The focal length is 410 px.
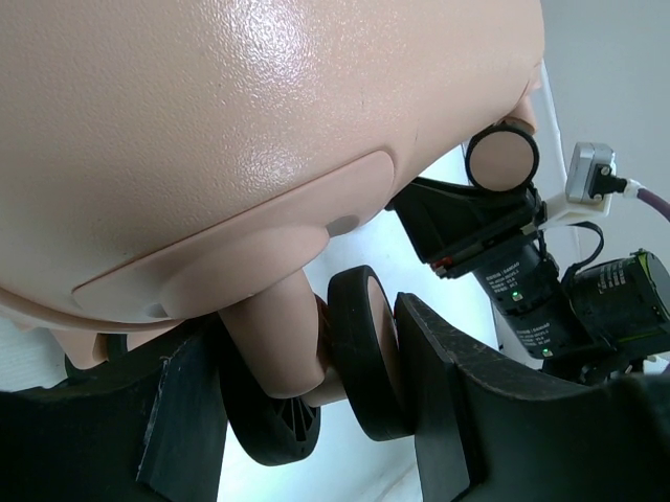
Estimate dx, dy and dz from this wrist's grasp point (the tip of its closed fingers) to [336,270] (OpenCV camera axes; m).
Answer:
(0.004, -0.002, 0.282)

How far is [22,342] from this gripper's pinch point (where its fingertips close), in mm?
189

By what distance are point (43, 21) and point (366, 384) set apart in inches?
4.00

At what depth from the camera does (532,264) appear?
0.32 metres

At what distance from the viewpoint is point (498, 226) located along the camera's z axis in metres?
0.31

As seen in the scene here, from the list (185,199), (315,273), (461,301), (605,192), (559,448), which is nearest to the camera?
(559,448)

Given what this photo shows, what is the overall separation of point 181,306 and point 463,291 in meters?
0.60

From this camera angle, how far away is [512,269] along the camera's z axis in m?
0.33

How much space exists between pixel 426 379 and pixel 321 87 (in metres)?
0.07

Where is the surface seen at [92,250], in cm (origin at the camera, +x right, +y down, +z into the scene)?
(-5.1, -0.1, 8.4)

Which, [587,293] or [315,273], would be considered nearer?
[587,293]

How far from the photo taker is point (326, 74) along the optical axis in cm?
8.7

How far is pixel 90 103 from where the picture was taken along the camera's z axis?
6.8 centimetres

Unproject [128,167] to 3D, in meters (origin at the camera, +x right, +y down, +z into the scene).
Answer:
(-0.038, -0.016, 0.074)

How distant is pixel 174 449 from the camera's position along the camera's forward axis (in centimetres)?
8.1

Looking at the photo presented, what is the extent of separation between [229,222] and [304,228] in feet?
0.06

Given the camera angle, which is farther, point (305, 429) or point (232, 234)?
point (305, 429)

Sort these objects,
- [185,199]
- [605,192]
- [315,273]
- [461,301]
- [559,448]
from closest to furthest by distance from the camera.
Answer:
1. [559,448]
2. [185,199]
3. [605,192]
4. [315,273]
5. [461,301]

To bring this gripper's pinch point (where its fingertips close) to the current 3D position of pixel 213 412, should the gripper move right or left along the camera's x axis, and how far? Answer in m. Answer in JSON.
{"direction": "left", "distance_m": 0.027}

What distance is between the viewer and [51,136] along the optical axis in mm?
69

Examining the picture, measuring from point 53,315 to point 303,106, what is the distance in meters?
0.09

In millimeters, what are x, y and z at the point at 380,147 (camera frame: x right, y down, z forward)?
(11, -28, 105)

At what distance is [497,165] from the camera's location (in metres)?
0.30

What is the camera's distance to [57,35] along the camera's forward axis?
64mm

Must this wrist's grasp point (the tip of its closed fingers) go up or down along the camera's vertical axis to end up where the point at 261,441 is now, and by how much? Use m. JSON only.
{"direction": "down", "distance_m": 0.038}

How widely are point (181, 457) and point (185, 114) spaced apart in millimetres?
69

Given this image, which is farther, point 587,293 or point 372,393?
point 587,293
